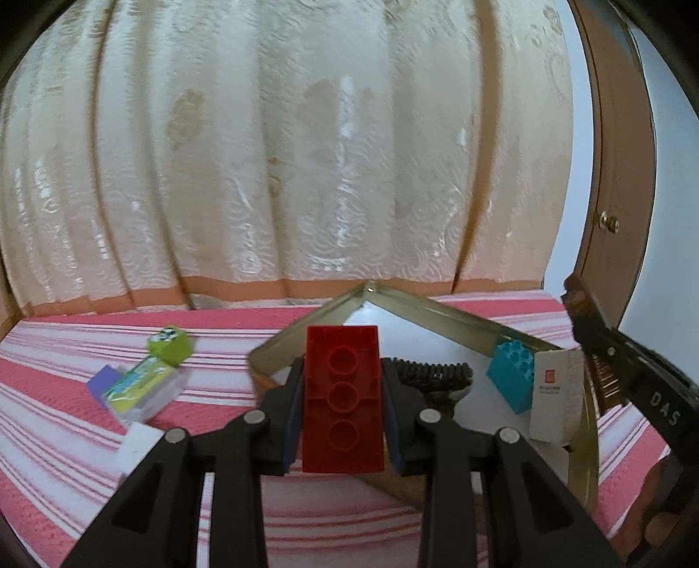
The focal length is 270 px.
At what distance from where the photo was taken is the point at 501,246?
0.392 meters

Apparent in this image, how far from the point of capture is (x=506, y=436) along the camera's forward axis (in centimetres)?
6.2

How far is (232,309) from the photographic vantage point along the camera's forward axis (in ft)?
1.182

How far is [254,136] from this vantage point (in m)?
0.253

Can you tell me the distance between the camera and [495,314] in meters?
0.378

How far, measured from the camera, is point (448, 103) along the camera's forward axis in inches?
10.42

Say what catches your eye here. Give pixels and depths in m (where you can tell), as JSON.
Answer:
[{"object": "blue brick", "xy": [512, 379], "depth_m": 0.208}, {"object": "golden tin box", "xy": [437, 306], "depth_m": 0.297}, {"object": "red-and-white striped cloth", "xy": [65, 414]}, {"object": "white card box", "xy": [553, 398], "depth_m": 0.155}, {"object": "cream curtain", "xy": [305, 174], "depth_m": 0.301}, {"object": "black hair clip", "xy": [431, 376], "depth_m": 0.194}]

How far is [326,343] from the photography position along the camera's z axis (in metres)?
0.113

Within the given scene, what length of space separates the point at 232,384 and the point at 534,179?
527mm

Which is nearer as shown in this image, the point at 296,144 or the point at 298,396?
the point at 298,396

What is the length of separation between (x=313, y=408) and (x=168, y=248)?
1.107 feet

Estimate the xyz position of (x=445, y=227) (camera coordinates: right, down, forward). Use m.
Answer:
(0.152, -0.105, 0.363)

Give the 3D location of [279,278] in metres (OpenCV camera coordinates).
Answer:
(-0.085, -0.027, 0.359)

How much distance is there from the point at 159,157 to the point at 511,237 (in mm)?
569

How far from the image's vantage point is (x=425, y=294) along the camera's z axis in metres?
0.419

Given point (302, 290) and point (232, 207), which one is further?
point (302, 290)

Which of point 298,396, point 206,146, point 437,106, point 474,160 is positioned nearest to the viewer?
point 298,396

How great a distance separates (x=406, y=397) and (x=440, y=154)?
0.335m
